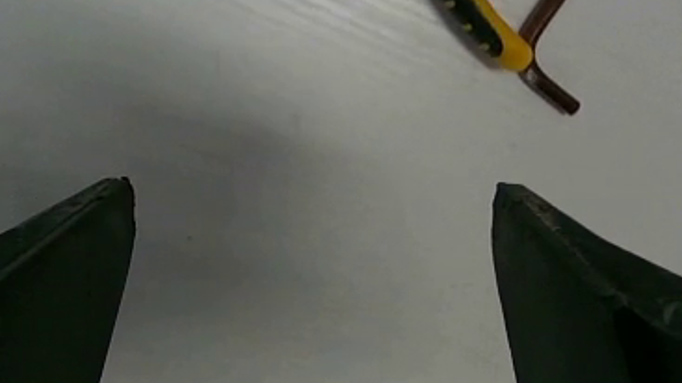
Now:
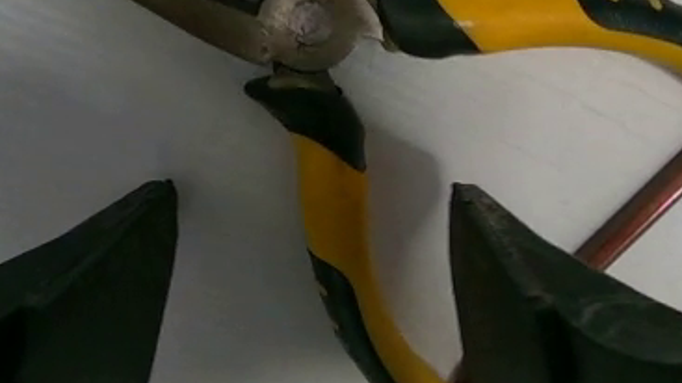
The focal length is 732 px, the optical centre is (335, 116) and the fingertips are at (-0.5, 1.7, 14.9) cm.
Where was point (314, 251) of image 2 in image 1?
out of view
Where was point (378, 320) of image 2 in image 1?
out of view
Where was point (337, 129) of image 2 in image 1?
out of view
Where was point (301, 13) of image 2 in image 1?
out of view
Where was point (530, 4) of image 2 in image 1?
out of view
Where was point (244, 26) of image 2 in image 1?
out of view
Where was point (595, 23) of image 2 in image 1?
out of view
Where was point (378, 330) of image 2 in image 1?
out of view
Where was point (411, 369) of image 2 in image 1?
[491, 12]
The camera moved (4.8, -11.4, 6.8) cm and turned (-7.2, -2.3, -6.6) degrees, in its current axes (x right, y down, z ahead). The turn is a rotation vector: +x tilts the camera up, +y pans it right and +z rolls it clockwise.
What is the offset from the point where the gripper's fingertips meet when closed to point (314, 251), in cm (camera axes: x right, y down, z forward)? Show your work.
Same point in image 1: out of view, so can't triangulate
Estimated depth ≈ 14.9 cm
Right of the camera = (x - centre x) * depth / focal length = (314 - 335) * 14.9 / 732 = -0.4 cm
Down from the camera = (y - centre y) * depth / focal length = (251 - 116) * 14.9 / 732 = 2.7 cm
Offset = (right, down, depth) - fingertips = (-0.4, 2.7, 14.9) - (-0.5, 1.7, 14.9) = (0.1, 1.0, 0.0) cm
Is that point where the fingertips would close? yes
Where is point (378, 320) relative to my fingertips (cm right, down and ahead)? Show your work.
Same point in image 1: out of view, so can't triangulate
Estimated depth ≈ 15.5 cm
Right of the camera = (x - centre x) * depth / focal length = (378 - 335) * 15.5 / 732 = 0.9 cm
Down from the camera = (y - centre y) * depth / focal length = (320 - 116) * 15.5 / 732 = 4.3 cm
Offset = (right, down, depth) - fingertips = (0.9, 4.3, 15.5) - (-0.5, 1.7, 14.9) = (1.4, 2.6, 0.6) cm
Is that point where the fingertips would close? no
